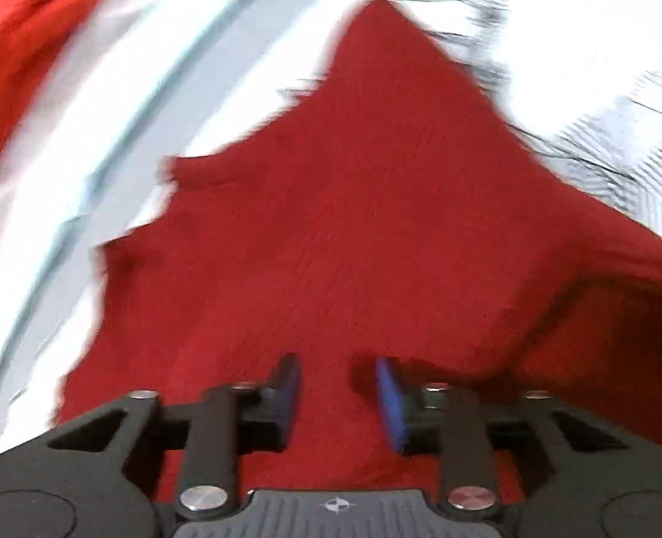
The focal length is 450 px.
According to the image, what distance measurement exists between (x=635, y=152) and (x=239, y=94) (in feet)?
0.931

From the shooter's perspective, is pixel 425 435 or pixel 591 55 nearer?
pixel 425 435

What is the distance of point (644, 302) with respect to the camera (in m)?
0.114

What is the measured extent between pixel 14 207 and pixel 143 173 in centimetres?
35.6

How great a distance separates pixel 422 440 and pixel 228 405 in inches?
1.56

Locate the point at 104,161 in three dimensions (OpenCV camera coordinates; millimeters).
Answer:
(-252, -118, 451)

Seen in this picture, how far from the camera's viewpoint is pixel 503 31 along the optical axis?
0.214 m

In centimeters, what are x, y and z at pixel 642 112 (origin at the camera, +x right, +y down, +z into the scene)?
(14.1, -7.0, 16.2)

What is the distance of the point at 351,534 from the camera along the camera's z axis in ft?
0.169

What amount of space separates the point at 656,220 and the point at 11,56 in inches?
26.55

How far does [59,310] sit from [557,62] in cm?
51.4

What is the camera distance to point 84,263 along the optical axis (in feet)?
1.414

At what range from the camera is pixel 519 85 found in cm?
20.2

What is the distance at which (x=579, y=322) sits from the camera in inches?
4.95

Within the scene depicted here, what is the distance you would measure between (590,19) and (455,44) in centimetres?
8.0

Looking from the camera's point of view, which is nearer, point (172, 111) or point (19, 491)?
point (19, 491)

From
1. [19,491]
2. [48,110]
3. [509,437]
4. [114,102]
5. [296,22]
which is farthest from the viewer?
[48,110]

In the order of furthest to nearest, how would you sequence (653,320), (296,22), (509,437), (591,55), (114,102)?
(114,102)
(296,22)
(591,55)
(653,320)
(509,437)

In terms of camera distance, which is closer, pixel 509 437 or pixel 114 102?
pixel 509 437

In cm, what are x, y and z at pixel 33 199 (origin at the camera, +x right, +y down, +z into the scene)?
(-42.6, -9.7, 54.4)

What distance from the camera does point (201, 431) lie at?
3.05 inches

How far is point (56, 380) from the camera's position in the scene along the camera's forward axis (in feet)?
1.355

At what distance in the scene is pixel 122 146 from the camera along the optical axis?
1.467 feet
